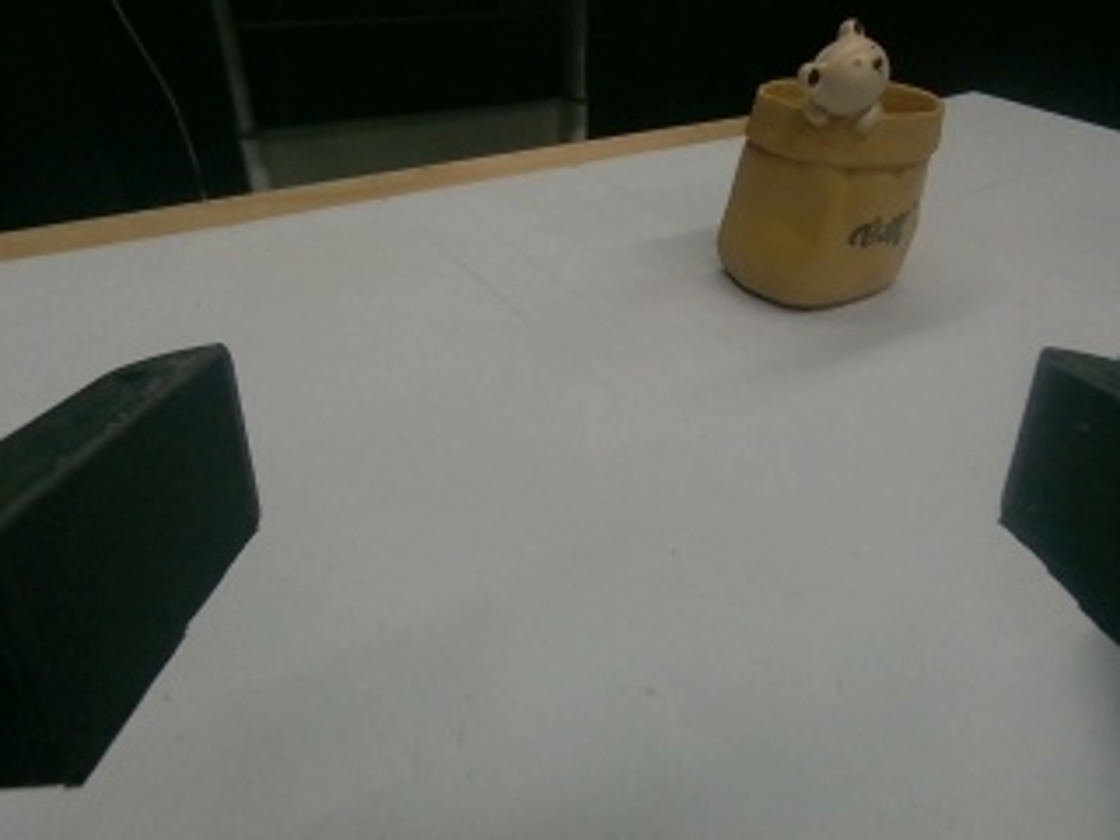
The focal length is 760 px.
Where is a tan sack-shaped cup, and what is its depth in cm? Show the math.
Position in the image: (824, 190)
Endpoints: (740, 168), (916, 214)
Span in the image = sqrt((916 - 740)^2 + (214 - 168)^2) = 182 px
Actual span ≈ 7.5 cm
Depth = focal length * actual span / span in the image = 760 * 7.5 / 182 = 31.3 cm
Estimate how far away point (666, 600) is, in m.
0.19
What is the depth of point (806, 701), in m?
0.17
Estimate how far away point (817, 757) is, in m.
0.16
